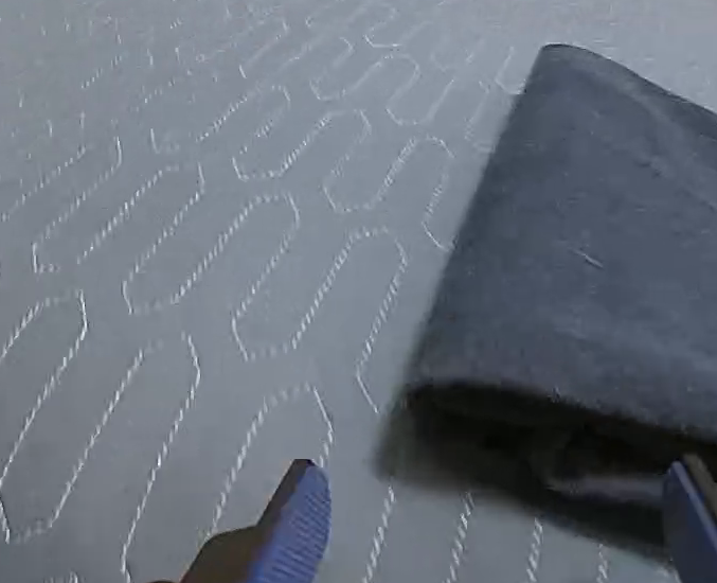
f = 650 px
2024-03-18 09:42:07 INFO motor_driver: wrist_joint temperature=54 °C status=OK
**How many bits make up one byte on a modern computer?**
Eight bits

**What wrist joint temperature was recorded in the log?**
The wrist joint temperature was recorded as 54 °C.

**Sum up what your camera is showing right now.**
My gripper is near a folded dark grey cloth on a light grey quilted surface with looping white stitching.

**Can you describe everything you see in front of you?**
A pale grey surface with a stitched pattern of long, looping lines fills most of the view. On the right lies a dark grey piece of folded fabric, and the tips of my two bluish gripper fingers show along the bottom edge.

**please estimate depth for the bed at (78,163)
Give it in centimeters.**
20.7 centimeters.

